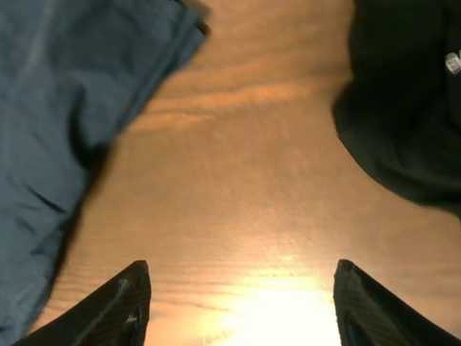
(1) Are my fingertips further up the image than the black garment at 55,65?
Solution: No.
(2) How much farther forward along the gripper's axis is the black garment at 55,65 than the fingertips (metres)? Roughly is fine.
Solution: 0.32 m.
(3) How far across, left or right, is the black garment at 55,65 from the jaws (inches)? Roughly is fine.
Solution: 9 in to the left.
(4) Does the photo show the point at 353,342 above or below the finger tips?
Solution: Below.
